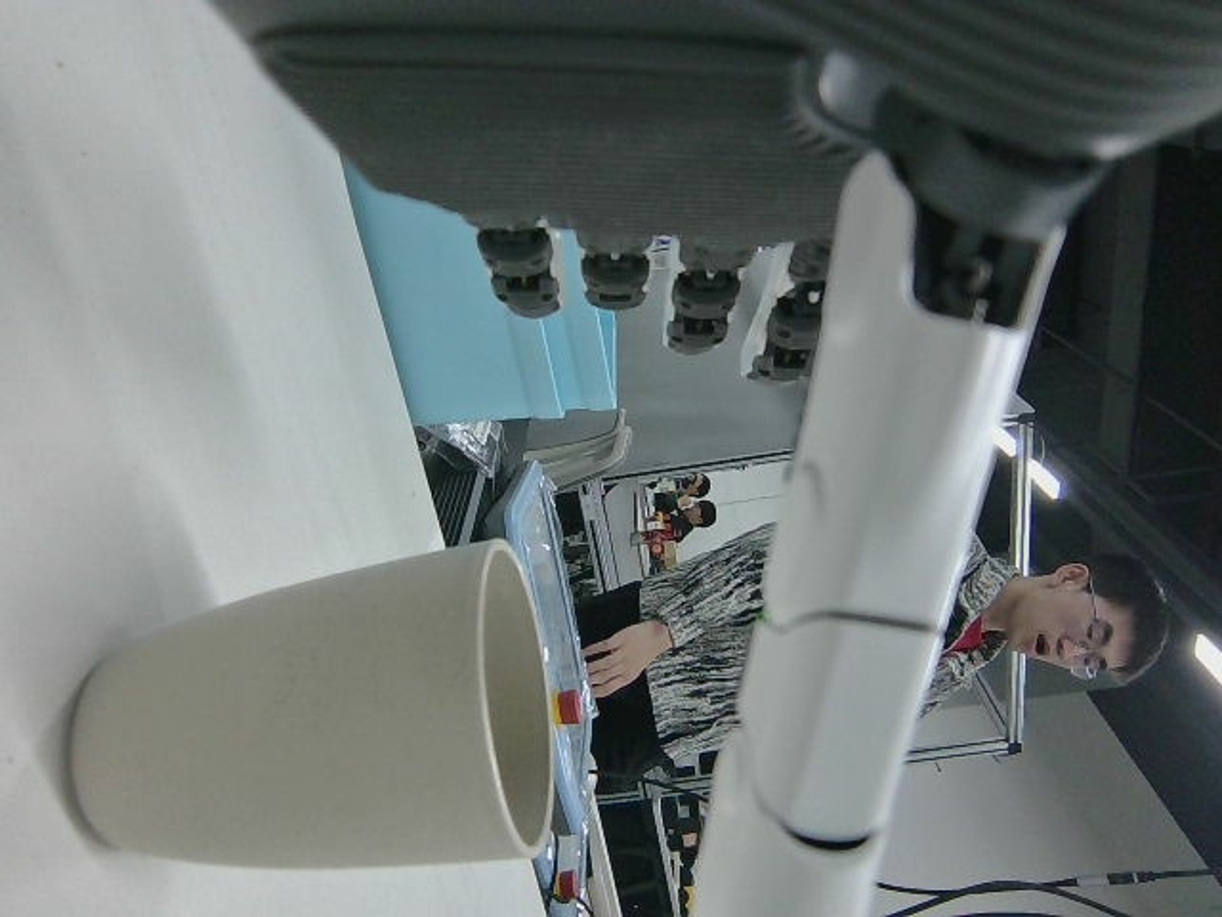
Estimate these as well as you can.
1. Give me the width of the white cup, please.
Approximately 0.065 metres
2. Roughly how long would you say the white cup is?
Approximately 0.121 metres
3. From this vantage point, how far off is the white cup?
Approximately 0.190 metres
